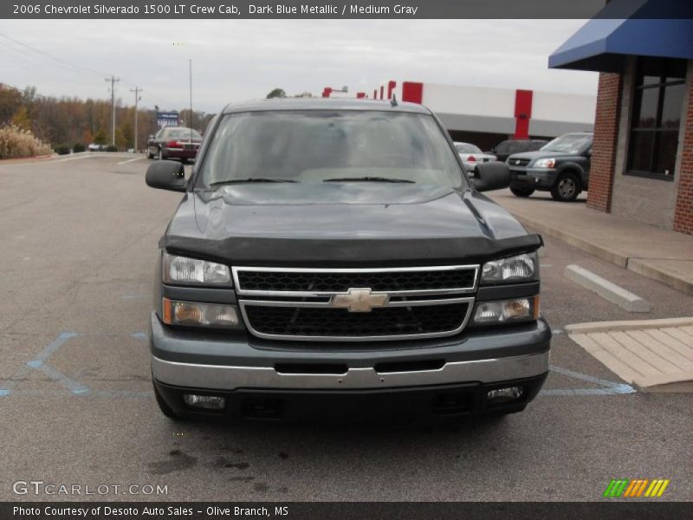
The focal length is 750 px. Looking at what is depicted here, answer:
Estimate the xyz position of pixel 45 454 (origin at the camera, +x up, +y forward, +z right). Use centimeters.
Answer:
(-98, 378, -151)

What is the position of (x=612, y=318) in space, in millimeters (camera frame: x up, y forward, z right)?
(-532, 6852, 2417)

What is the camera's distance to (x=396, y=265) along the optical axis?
11.1 feet

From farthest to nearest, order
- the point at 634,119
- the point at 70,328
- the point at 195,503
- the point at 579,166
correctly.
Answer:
1. the point at 579,166
2. the point at 634,119
3. the point at 70,328
4. the point at 195,503

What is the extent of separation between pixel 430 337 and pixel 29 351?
3.44 metres

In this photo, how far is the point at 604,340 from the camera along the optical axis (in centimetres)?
594

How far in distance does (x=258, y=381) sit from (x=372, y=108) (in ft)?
8.83

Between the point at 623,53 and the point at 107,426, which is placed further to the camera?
the point at 623,53

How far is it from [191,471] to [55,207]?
11.9 metres

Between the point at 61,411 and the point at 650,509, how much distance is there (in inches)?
126

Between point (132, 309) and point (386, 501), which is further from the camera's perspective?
point (132, 309)

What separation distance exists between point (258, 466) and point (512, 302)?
4.81 feet

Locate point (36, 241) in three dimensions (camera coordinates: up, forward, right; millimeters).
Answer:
(259, 10469, -4307)

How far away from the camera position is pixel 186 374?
336cm

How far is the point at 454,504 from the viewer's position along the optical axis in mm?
3334

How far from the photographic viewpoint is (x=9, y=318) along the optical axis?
6453mm

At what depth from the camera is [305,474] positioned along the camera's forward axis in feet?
11.8

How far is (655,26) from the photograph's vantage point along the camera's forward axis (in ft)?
37.0

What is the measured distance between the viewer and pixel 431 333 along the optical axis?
3455 mm

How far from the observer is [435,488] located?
3.48 meters

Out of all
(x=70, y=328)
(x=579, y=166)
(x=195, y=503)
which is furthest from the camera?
(x=579, y=166)

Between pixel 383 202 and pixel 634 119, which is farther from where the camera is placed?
pixel 634 119

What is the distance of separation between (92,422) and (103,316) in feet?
8.25
